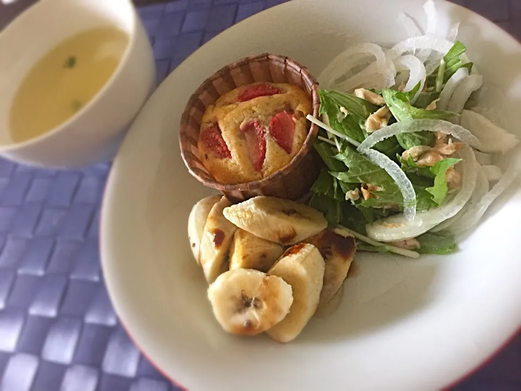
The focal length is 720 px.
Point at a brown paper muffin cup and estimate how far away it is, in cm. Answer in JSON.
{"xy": [230, 81], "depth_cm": 35.4}
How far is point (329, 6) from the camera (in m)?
0.350
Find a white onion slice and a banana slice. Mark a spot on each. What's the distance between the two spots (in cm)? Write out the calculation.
White onion slice: at (419, 127), depth ≈ 30.1 cm
Banana slice: at (277, 219), depth ≈ 31.4 cm
Gap in the image plane ≈ 7.1 cm
Depth gap = 31.4 − 30.1 = 1.3 cm
Distance = √(gap in the image plane² + depth gap²) = √(7.1² + 1.3²) = 7.2 cm
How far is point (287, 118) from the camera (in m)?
0.332
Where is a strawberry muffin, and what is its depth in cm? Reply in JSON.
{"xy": [254, 131], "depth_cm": 33.6}
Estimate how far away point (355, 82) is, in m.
0.342
